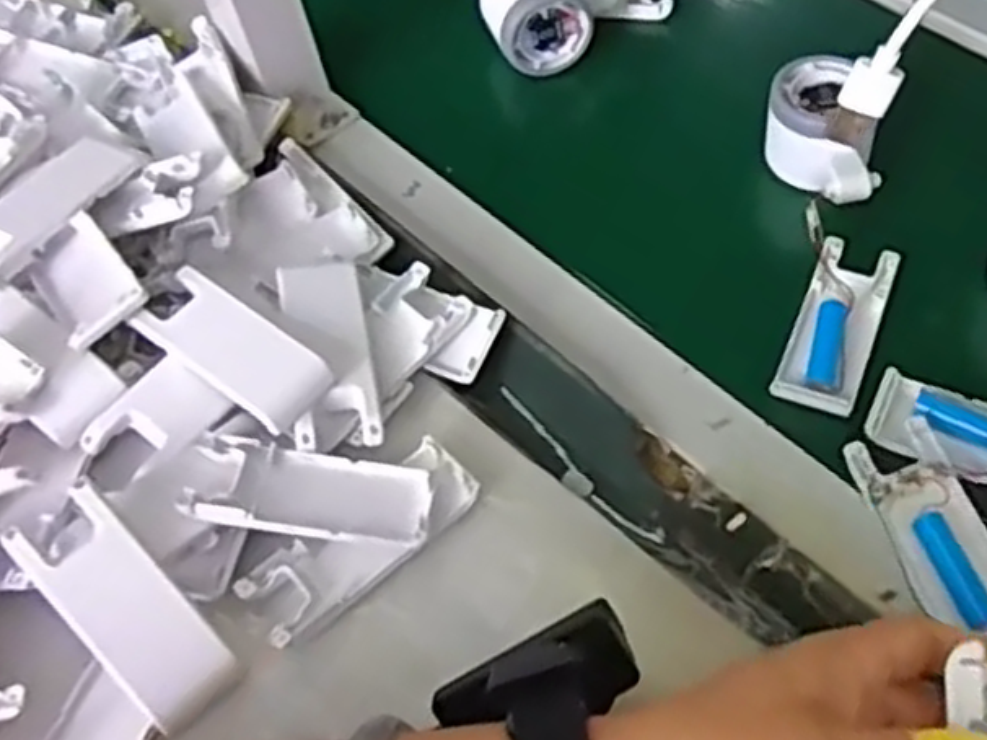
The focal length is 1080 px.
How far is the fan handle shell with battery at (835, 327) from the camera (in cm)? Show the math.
Endpoints: (885, 250), (832, 415)
True size ≈ 8.6 cm
Size in the image = sqrt((885 - 832)^2 + (415 - 250)^2) = 173 px
Depth = focal length * true size / size in the image = 1080 * 8.6 / 173 = 53.7 cm
